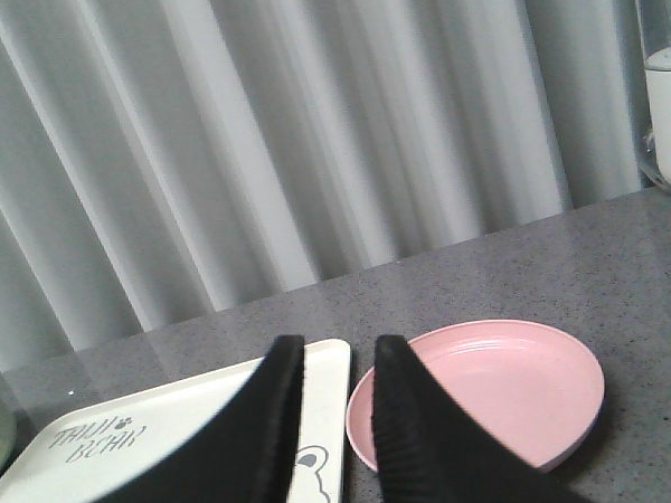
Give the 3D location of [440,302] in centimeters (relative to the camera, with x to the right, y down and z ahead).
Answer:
(12.0, 5.9, 64.0)

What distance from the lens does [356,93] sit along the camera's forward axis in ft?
2.456

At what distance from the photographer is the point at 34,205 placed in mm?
838

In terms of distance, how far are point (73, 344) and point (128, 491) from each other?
928 mm

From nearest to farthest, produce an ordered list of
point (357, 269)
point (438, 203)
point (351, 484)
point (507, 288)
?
point (351, 484)
point (507, 288)
point (438, 203)
point (357, 269)

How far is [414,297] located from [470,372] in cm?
19.4

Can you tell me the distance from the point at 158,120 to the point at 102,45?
11.4 centimetres

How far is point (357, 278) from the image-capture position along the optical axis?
0.790 m

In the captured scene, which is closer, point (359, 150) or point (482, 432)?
point (482, 432)

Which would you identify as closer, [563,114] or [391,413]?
[391,413]

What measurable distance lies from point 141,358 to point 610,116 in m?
0.718

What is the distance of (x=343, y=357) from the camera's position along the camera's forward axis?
1.772 feet

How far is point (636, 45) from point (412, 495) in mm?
790

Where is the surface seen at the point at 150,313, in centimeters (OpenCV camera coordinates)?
(-28.8, 9.7, 87.9)

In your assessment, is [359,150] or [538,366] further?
[359,150]

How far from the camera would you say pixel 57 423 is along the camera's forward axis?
0.659 metres

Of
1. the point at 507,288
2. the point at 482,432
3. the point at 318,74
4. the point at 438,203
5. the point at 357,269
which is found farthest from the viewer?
the point at 357,269

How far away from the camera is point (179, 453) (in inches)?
2.93

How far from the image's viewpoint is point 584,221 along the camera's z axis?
710mm

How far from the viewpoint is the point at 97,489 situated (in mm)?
517

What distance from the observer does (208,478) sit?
6.8cm

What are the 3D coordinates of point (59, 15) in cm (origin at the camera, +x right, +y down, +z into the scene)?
(-36.4, -31.3, 73.9)

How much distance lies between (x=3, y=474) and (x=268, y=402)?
0.653 m
